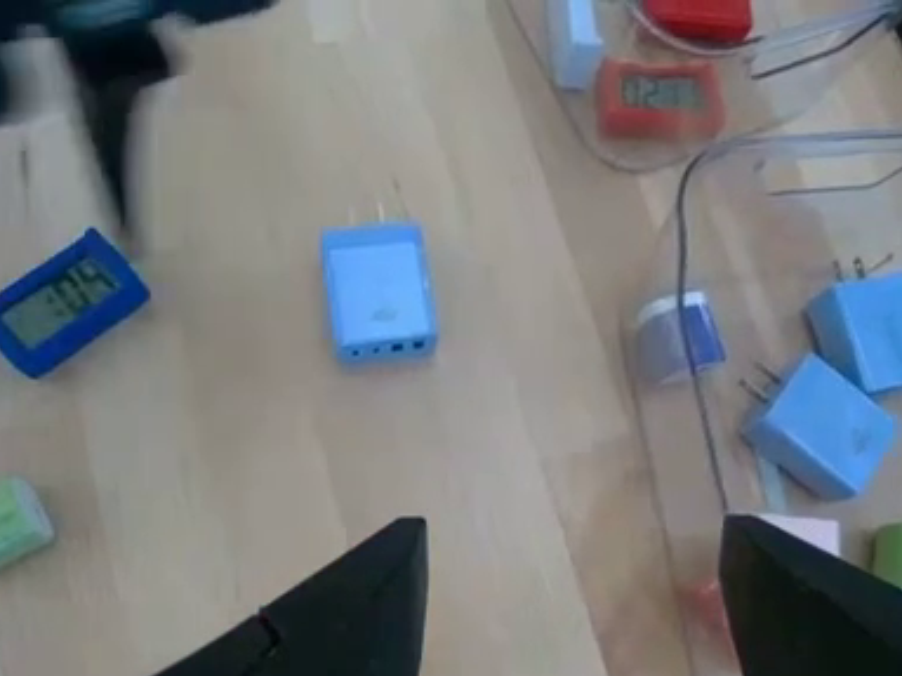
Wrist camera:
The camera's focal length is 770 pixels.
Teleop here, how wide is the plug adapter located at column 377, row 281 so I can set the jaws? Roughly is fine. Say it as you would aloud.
Four centimetres

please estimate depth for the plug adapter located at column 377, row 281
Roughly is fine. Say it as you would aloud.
Thirty-four centimetres

